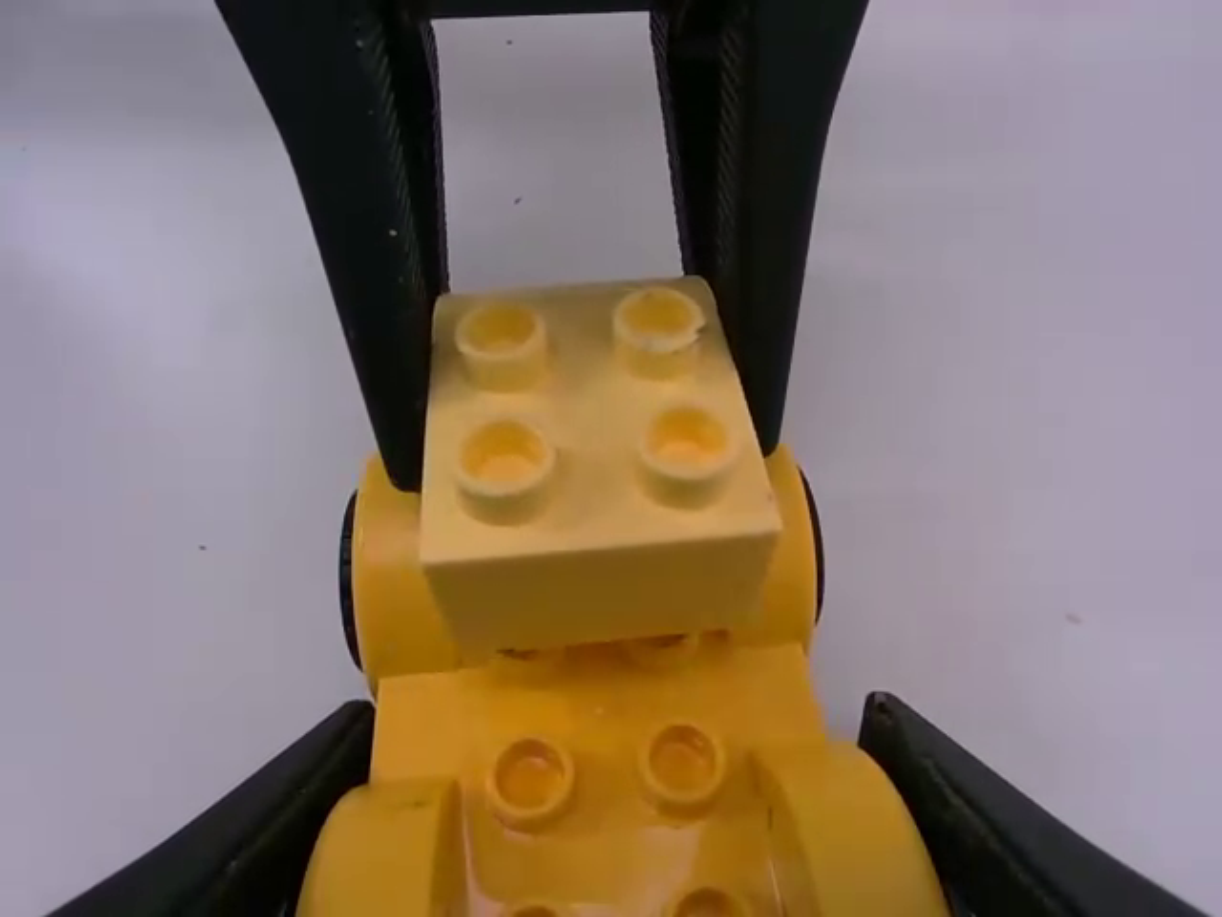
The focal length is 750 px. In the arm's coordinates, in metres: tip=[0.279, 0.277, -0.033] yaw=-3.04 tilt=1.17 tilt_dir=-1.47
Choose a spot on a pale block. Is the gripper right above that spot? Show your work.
Pale block: pixel (594, 554)
Spot straight below the gripper: (618, 741)
Offset right in the image ≈ -0.003 m
Offset up in the image ≈ 0.003 m
Image right, in the arm's axes = (cos(yaw), sin(yaw)) = (cos(-3.04), sin(-3.04)) = (-0.995, -0.101)
Image up, in the arm's axes = (-sin(yaw), cos(yaw)) = (0.101, -0.995)
Move = offset right × image right + offset up × image up = -0.003 × (-0.995, -0.101) + 0.003 × (0.101, -0.995) = (0.003, -0.003) m
New position = tip + move = (0.279, 0.277) + (0.003, -0.003) = (0.282, 0.274) m
Length of the move = √(0.003² + (-0.003)²) = 0.004 m
Lined up (within 0.02 m)? 0.004 < 0.02, so yes
